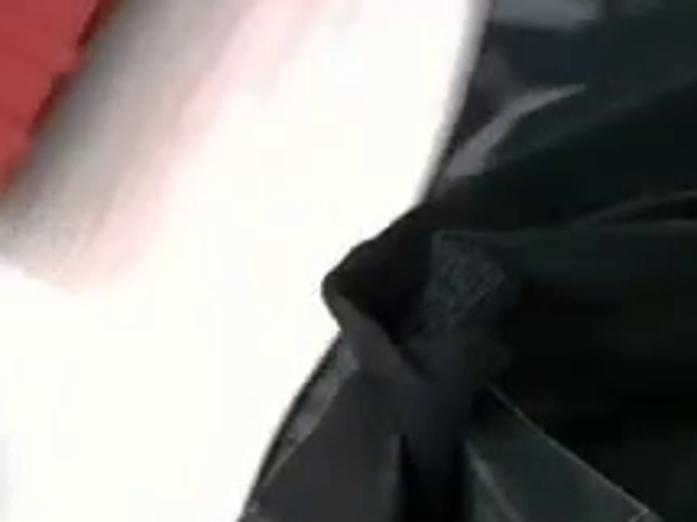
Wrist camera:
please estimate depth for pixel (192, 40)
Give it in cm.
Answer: About 34.6 centimetres
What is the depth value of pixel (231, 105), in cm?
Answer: About 32.3 centimetres
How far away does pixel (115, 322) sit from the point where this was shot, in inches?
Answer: About 12.6 inches
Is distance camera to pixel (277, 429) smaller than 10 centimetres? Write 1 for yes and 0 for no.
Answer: 0
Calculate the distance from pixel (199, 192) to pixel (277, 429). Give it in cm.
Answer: About 8.5 centimetres
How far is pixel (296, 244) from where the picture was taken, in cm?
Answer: About 28.7 centimetres
